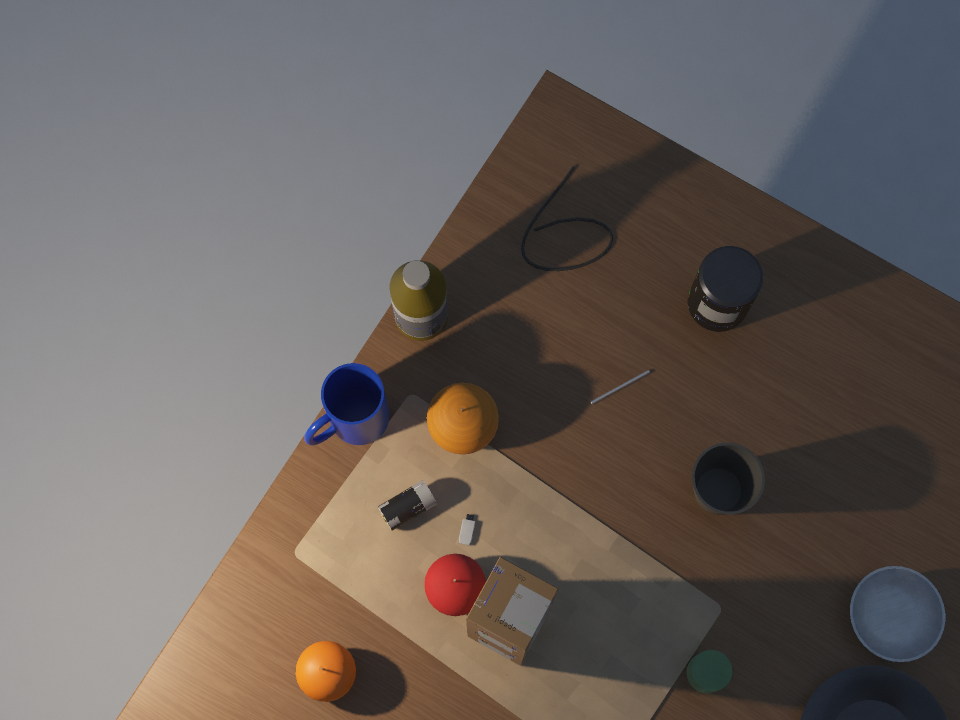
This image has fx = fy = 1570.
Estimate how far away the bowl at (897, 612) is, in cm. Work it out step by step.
True size ≈ 10.7 cm
Edges: (897, 566), (897, 661)
Apparent size = 661 - 566 = 95 px
Distance = focal length * true size / apparent size = 1570 * 10.7 / 95 = 176.8 cm
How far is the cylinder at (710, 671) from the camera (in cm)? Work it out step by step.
True size ≈ 4.9 cm
Edges: (687, 671), (731, 671)
Apparent size = 731 - 687 = 44 px
Distance = focal length * true size / apparent size = 1570 * 4.9 / 44 = 174.8 cm
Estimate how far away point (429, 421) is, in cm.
181.2
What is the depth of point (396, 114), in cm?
262.8
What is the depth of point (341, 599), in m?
1.815
